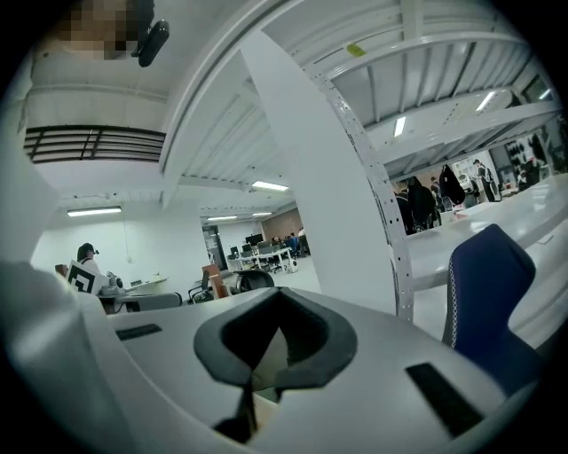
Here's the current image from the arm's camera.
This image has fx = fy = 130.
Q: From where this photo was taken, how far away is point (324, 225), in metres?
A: Its depth is about 0.365 metres.
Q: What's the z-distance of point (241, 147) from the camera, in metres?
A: 2.081 metres or so.
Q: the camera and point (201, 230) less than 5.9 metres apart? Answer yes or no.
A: yes
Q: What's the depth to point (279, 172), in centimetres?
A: The camera is 341.1 centimetres from point (279, 172).
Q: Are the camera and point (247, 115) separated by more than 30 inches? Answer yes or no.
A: yes
